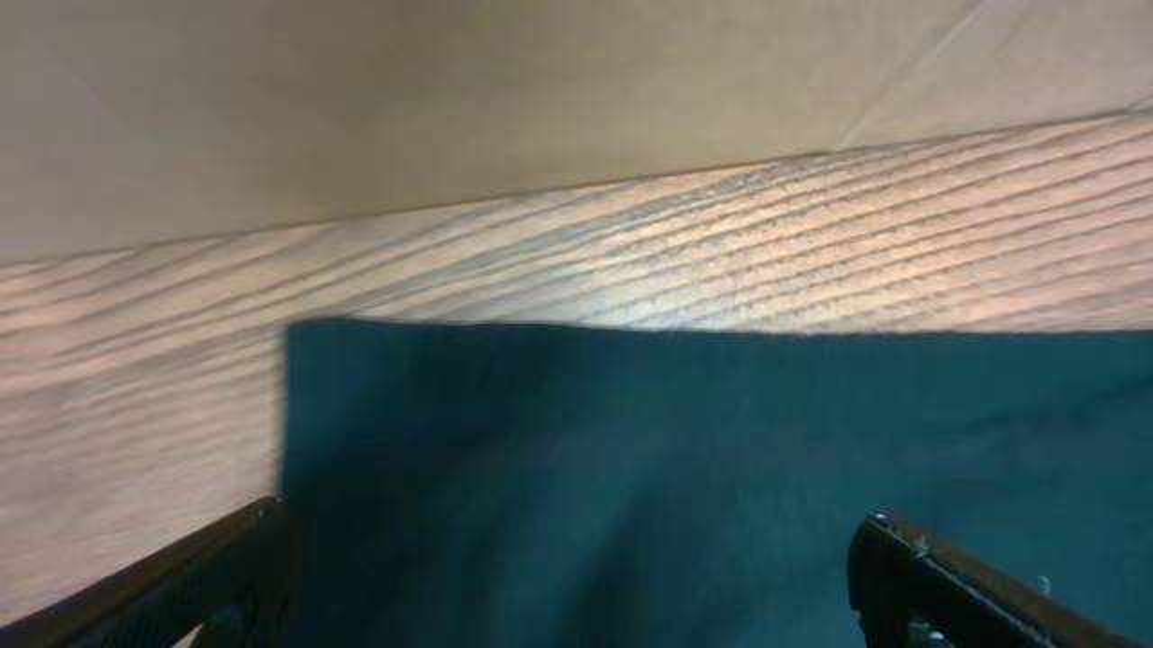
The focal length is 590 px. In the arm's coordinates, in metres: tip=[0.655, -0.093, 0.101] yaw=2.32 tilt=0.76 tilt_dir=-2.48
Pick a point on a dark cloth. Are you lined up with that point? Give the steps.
Dark cloth: pixel (570, 486)
Where the gripper would land if it went straight down: (548, 520)
Offset right in the image: about 0.007 m
Offset up in the image: about 0.011 m
Image right, in the arm's axes = (cos(yaw), sin(yaw)) = (cos(2.32), sin(2.32)) = (-0.681, 0.732)
Image up, in the arm's axes = (-sin(yaw), cos(yaw)) = (-0.732, -0.681)
Move = offset right * image right + offset up * image up = 0.007 * (-0.681, 0.732) + 0.011 * (-0.732, -0.681) = (-0.013, -0.002) m
Target = tip + move = (0.655, -0.093) + (-0.013, -0.002) = (0.642, -0.095) m
Length of the move = sqrt((-0.013)^2 + (-0.002)^2) = 0.013 m
Lined up (within 0.02 m)? 0.013 < 0.02, so yes
